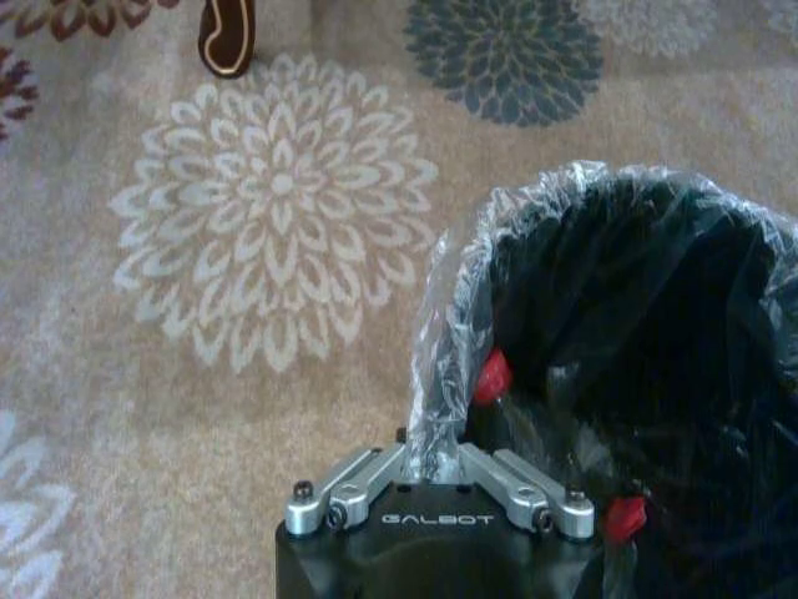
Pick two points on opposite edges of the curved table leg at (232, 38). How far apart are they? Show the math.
Actual size: about 8.4 cm
Edge pixels: (198, 38), (253, 38)
Size in the image = 253 - 198 = 55 px
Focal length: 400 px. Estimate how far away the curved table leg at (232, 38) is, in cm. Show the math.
Distance from the camera = focal length * actual size / size in the image = 400 * 8.4 / 55 = 61.1 cm
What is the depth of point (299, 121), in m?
0.63
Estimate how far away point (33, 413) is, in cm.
43.1
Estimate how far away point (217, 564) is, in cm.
38.9
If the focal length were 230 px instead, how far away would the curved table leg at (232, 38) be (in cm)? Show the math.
Distance from the camera = focal length * actual size / size in the image = 230 * 8.4 / 55 = 35.1 cm
